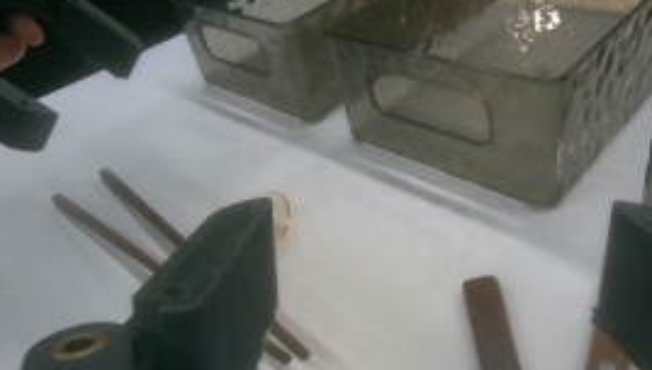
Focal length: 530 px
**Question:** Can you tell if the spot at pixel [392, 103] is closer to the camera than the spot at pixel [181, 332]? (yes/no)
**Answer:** no

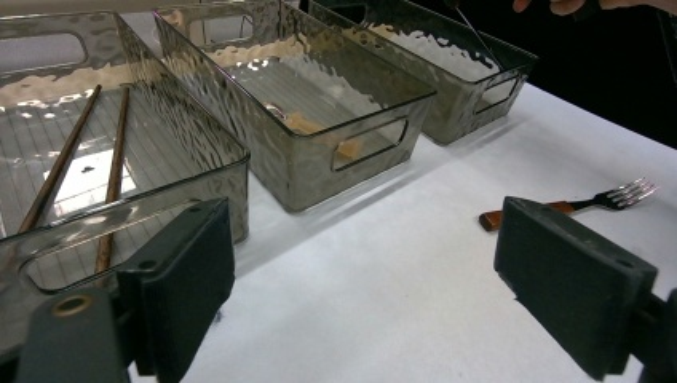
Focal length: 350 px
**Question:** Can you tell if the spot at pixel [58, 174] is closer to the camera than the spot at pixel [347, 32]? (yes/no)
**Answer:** yes

